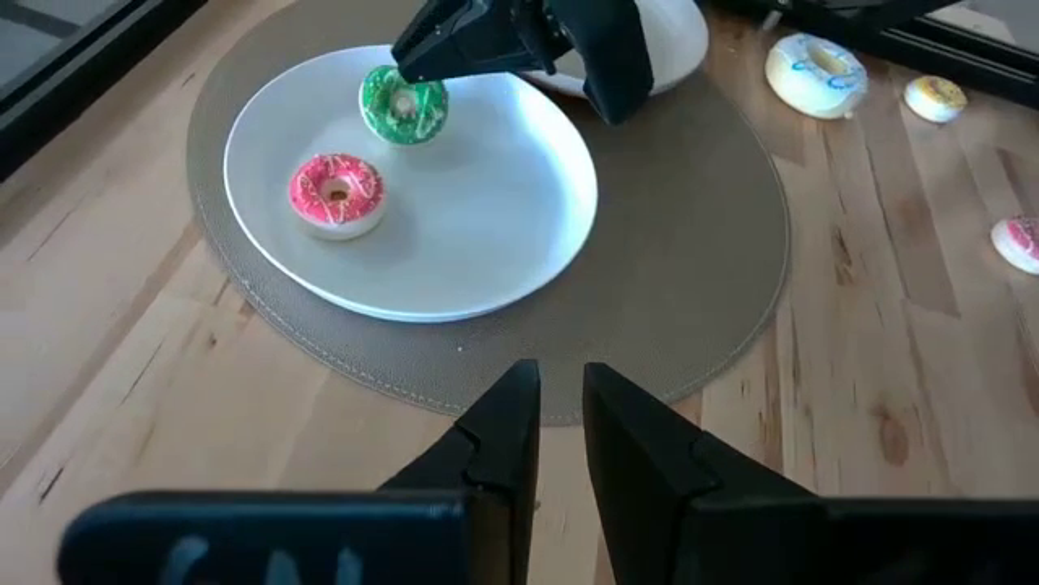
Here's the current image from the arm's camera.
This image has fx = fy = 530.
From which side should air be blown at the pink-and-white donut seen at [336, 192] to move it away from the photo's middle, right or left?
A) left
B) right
B
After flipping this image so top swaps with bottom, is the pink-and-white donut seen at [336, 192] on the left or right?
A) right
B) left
B
